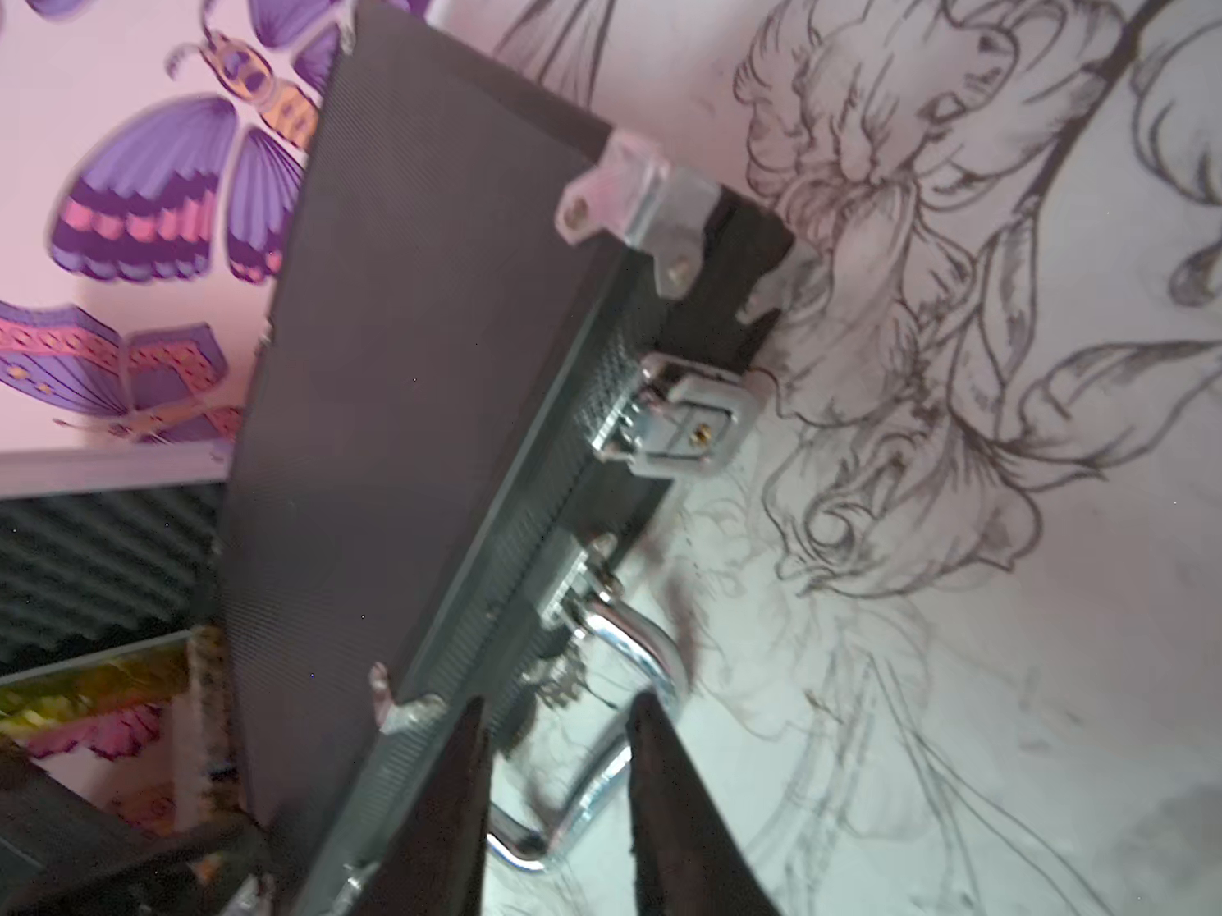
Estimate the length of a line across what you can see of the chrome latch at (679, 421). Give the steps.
True size ≈ 2.8 cm
Edges: (644, 476), (713, 368)
Size in the image = √((713 - 644)² + (476 - 368)²) = 128 px
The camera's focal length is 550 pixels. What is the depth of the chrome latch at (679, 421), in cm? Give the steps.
Distance from the camera = focal length · true size / size in the image = 550 · 2.8 / 128 = 12.0 cm
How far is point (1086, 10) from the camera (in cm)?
10.2
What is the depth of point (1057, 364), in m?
0.102
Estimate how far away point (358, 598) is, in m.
0.178
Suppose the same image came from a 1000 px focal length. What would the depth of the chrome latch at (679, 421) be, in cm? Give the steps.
Distance from the camera = focal length · true size / size in the image = 1000 · 2.8 / 128 = 21.9 cm
